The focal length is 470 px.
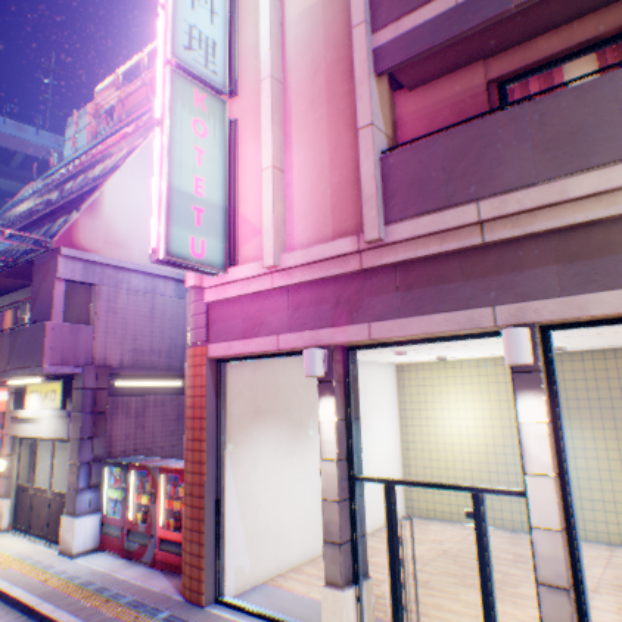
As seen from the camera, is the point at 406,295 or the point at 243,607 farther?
the point at 243,607

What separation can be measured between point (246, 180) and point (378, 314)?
153 inches

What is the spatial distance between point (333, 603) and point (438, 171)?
6116 mm

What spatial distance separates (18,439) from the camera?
13658 millimetres

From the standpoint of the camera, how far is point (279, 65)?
8563 millimetres

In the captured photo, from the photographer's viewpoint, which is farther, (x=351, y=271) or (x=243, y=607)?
(x=243, y=607)

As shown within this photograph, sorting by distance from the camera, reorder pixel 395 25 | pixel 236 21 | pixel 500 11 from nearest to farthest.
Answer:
pixel 500 11 < pixel 395 25 < pixel 236 21

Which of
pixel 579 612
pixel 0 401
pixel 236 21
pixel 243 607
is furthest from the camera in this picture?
pixel 0 401

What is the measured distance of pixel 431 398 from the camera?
13961mm

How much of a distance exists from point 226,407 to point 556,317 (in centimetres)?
604

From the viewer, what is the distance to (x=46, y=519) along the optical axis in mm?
12267

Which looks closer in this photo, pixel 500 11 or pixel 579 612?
pixel 579 612

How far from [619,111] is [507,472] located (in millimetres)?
9902

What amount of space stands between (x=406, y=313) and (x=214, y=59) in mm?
6137

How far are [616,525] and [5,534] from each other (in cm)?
1551

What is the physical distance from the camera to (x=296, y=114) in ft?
27.1

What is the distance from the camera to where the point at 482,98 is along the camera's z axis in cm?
742

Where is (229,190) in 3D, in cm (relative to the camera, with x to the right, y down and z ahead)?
(-158, -232, 897)

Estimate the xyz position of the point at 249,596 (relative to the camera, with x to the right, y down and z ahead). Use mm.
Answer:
(-1106, 5100, 8583)

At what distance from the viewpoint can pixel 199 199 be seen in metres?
8.01

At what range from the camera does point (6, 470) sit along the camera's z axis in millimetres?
13614

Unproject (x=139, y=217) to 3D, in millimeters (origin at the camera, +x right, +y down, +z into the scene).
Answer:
(-5018, -2742, 13564)

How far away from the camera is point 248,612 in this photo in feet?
25.9
